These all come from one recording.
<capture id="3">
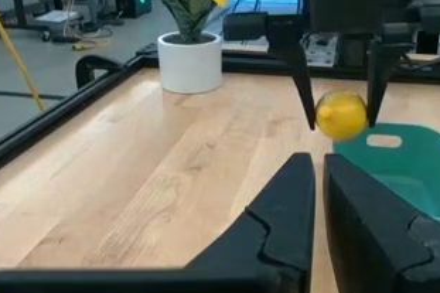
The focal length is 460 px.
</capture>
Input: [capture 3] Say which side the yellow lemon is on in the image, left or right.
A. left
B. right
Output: B. right
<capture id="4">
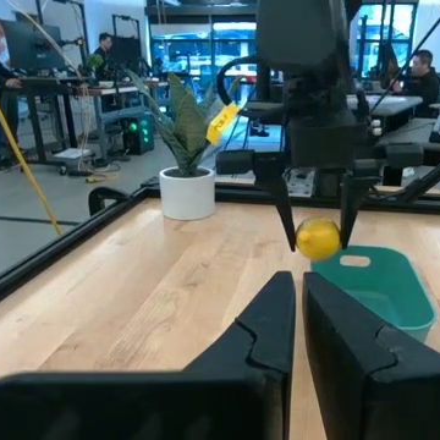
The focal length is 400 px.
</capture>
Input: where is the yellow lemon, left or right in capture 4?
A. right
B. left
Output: A. right
